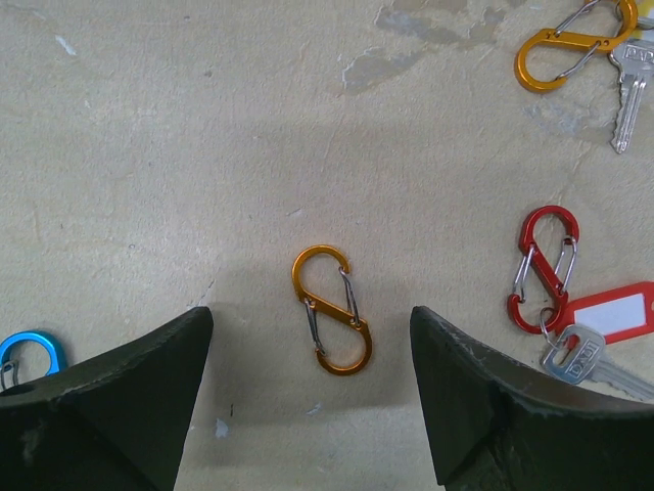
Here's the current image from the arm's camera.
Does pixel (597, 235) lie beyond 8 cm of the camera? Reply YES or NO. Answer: YES
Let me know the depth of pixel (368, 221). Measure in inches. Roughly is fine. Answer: about 6 in
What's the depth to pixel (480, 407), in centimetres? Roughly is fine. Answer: about 8 cm
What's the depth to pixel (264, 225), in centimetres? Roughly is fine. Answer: about 15 cm
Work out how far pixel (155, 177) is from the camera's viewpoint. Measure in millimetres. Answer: about 151 mm
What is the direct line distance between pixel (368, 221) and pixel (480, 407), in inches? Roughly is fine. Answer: about 3 in
